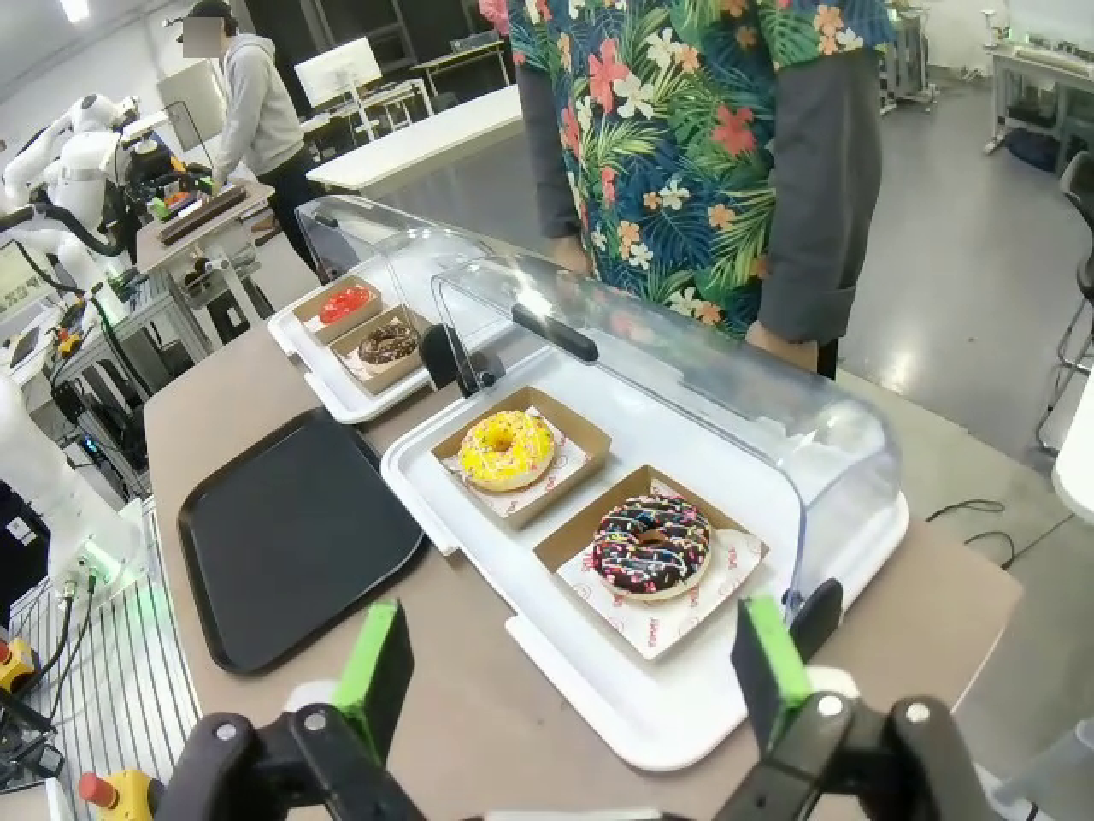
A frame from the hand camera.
Please tell me the depth of the yellow donut as seen from the camera. Report lengths in centimetres.
=> Approximately 59.9 cm.
In terms of distance to the camera, which is greater: the black tray seen at (294, 534) or the white tray seen at (662, 710)?
=> That would be the black tray.
How much jaw opening does the yellow donut require (centimetres)?
=> Maybe 9.2 cm.
Distance, the yellow donut seen at (506, 452) to the white tray seen at (662, 710) (centimetres)?
=> They're about 29.2 cm apart.
